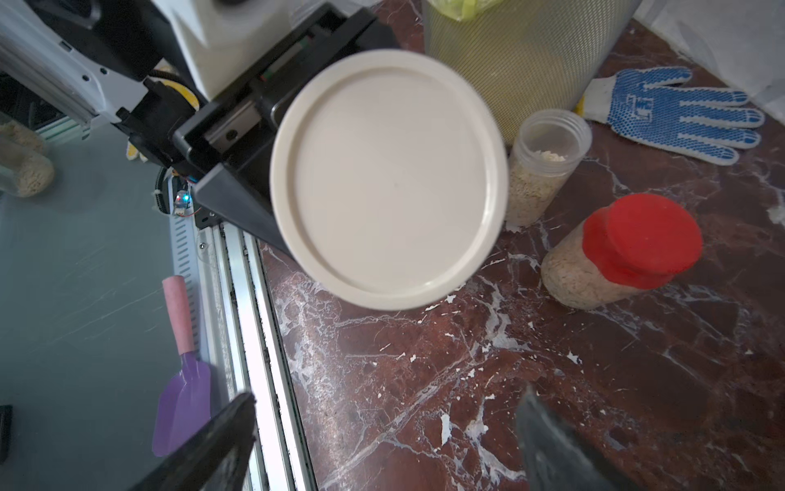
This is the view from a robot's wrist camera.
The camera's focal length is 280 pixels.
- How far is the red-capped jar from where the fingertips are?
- Roughly 23.4cm.
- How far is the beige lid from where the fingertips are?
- Roughly 7.7cm.
